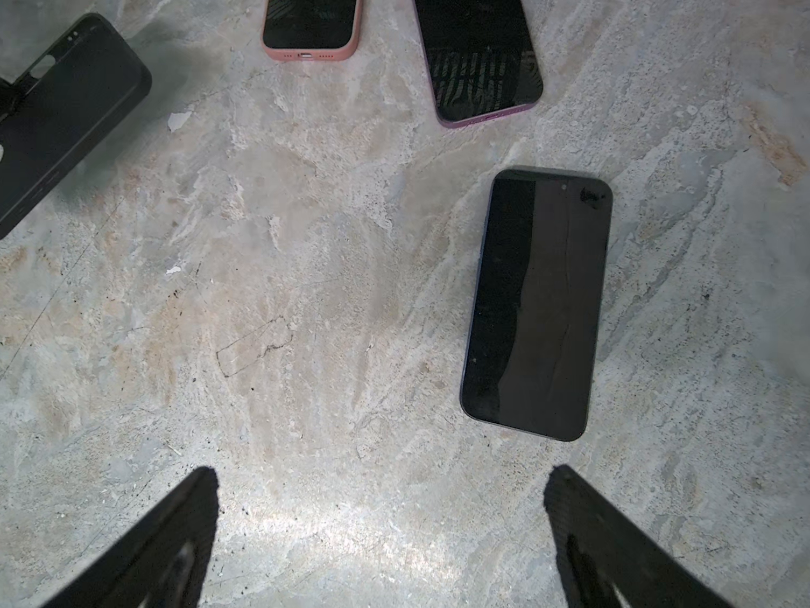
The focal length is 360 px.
**If the picture were rotated 270 degrees clockwise, would the pink-cased phone located at 283,54 appear above or below the glossy black phone located at 549,218?**
below

**For a vector drawn from the purple-edged phone located at 480,59 to the pink-cased phone located at 283,54 in image coordinates, does its horizontal component point right or left?**
left

**If the gripper ignored the item closer to the image's top edge, which of the glossy black phone located at 549,218 or the purple-edged phone located at 480,59 would it pick?**
the glossy black phone

